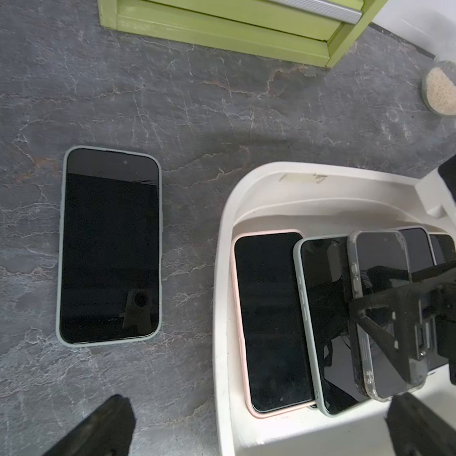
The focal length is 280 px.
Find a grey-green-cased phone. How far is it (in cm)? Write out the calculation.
Location: (108, 245)
Edges: (107, 344), (112, 149)
Apparent span = sqrt((112 - 107)**2 + (344 - 149)**2) = 195 px
Actual span ~ 15.2 cm
Depth = focal length * actual span / apparent span = 280 * 15.2 / 195 = 21.8 cm
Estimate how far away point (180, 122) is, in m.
0.28
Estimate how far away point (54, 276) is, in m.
0.21
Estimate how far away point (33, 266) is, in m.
0.21
